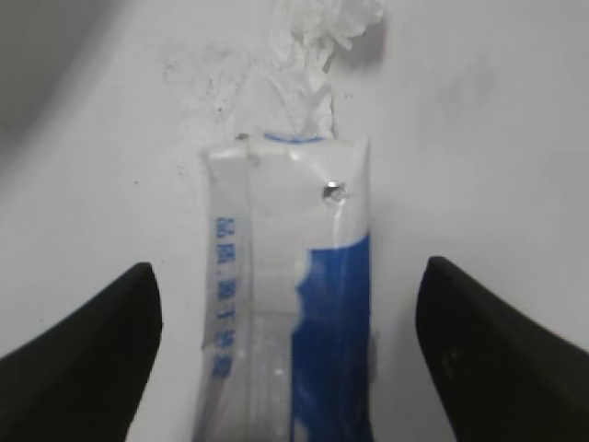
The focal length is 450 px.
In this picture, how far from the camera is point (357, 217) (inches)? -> It's about 3.4in away.
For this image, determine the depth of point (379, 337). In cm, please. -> Looks like 18.5cm.
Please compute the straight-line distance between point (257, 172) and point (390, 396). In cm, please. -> Approximately 13.3cm.
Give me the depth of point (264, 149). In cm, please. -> 9.1cm.
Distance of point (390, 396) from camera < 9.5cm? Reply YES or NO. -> NO.
